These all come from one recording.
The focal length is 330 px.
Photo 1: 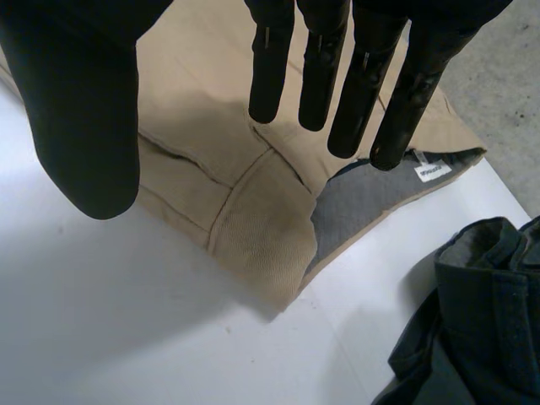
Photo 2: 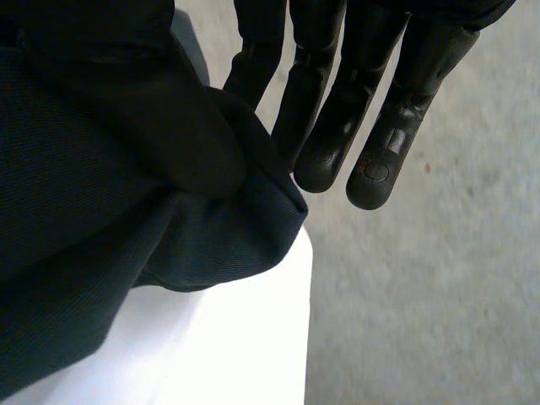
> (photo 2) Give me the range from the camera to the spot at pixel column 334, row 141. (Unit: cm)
12.9cm
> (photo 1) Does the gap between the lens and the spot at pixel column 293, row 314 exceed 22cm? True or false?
False
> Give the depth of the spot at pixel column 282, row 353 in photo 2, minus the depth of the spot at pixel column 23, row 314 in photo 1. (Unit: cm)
17.9cm
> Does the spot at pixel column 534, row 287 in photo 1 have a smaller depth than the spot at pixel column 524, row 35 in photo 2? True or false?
True
